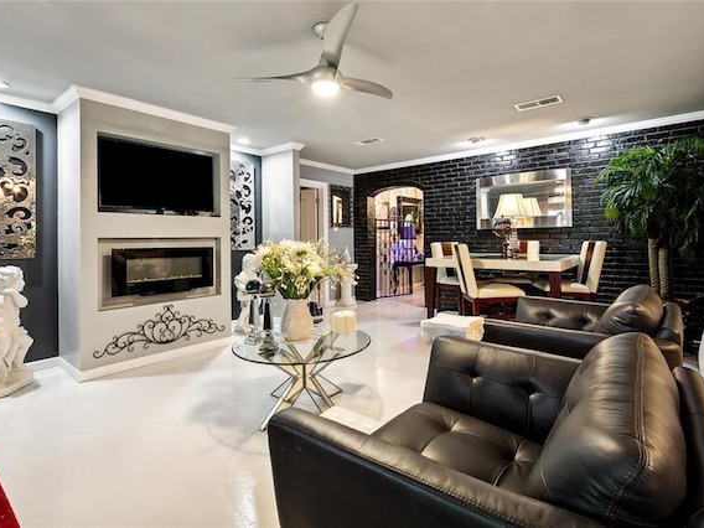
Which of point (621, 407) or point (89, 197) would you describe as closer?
point (621, 407)

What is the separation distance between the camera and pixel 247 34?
8.40ft

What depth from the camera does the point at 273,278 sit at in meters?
2.65

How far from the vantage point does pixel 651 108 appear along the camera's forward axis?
13.1 feet

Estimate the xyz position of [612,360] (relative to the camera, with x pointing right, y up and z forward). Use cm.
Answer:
(74, -27, 113)

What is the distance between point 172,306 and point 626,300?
3.79 metres

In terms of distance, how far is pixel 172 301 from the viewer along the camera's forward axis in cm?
411

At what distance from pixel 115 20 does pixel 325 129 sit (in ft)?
8.48

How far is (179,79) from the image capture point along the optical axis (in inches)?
128

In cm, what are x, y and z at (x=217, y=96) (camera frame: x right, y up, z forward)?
(-118, 148, 361)

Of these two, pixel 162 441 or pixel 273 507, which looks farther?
pixel 162 441

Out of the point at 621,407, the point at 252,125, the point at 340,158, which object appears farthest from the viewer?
the point at 340,158

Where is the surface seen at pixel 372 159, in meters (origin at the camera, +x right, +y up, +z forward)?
(0.33, 1.67, 6.48)

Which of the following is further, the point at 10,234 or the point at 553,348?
the point at 10,234

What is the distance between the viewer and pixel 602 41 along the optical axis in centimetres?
264

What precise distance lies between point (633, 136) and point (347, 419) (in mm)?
4830

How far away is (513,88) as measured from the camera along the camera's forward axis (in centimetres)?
348

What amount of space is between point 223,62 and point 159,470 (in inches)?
105

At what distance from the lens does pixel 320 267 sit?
265cm

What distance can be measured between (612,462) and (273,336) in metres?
2.34

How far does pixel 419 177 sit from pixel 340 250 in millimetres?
1860

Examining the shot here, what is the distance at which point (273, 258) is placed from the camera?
263cm

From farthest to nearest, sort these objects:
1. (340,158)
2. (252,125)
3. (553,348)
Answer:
(340,158) > (252,125) > (553,348)
